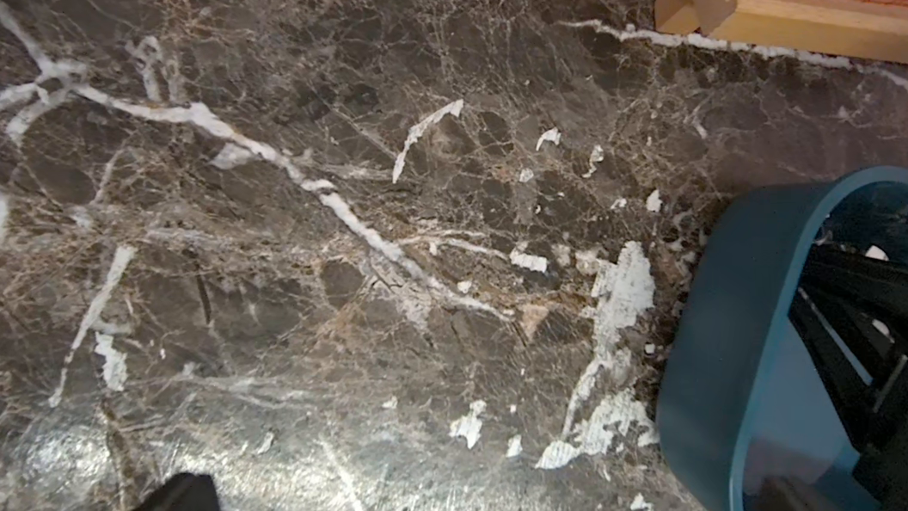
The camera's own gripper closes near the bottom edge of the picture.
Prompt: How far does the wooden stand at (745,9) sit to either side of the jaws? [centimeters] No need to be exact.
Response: Right by 10 cm.

